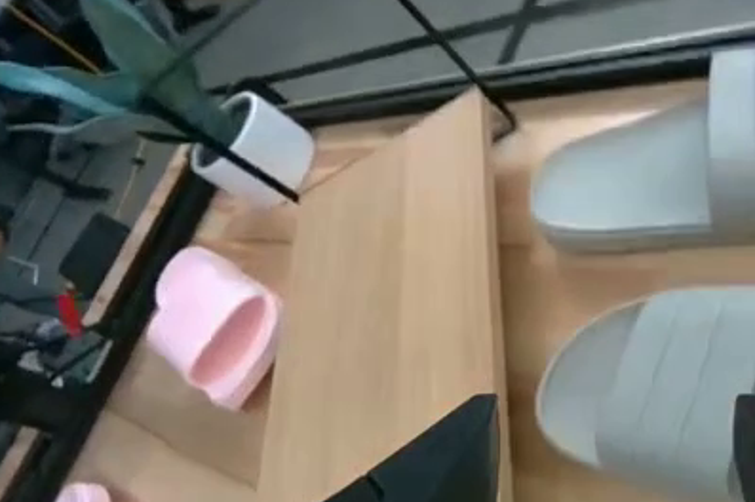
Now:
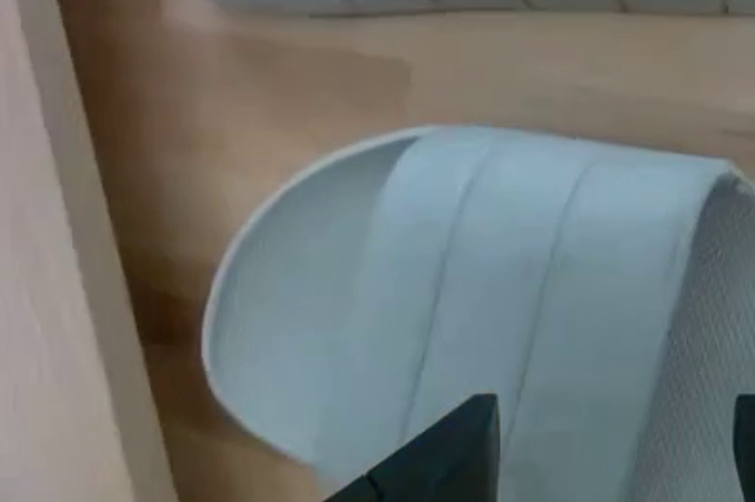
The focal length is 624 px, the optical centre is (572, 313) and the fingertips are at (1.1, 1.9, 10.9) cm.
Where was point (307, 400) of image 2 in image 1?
[584, 427]
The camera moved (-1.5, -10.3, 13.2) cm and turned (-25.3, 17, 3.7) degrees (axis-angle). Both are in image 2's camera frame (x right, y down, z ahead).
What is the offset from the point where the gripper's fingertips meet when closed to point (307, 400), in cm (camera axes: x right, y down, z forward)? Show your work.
Same point in image 1: (584, 427)
Lens distortion: small
Without the rotation = (584, 427) rotated by (25.3, -17, -3.7) degrees = (388, 149)
Shift in y = 149 - 400 = -251 px
Pixels from centre = 149 - 313 = -164 px
Depth = (focal length * move down - pixels from centre * move ahead) / shift = (624 * (-10.3) - (-164) * 13.2) / (-251) = (-6427.2 - (-2164.8)) / (-251) = -4262.4 / (-251) = 17.0 cm
Right of the camera = (x - centre x) * depth / focal length = (307 - 572) * 17.0 / 624 = -7.2 cm
Down from the camera = (y - centre y) * depth / focal length = (400 - 313) * 17.0 / 624 = 2.4 cm
Offset = (right, down, depth) - fingertips = (-7.2, 2.4, 17.0) - (1.1, 1.9, 10.9) = (-8.3, 0.5, 6.1) cm
Would the fingertips close on that exact spot? no
